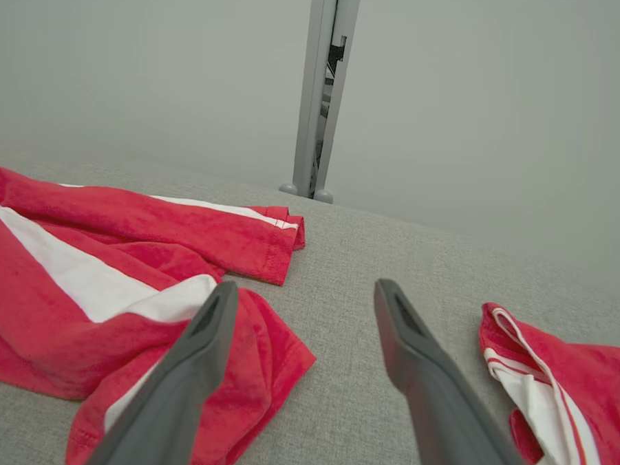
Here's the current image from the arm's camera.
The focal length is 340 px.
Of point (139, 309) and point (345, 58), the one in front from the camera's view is point (139, 309).
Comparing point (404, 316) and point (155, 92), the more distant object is point (155, 92).
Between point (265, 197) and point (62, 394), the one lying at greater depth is point (265, 197).
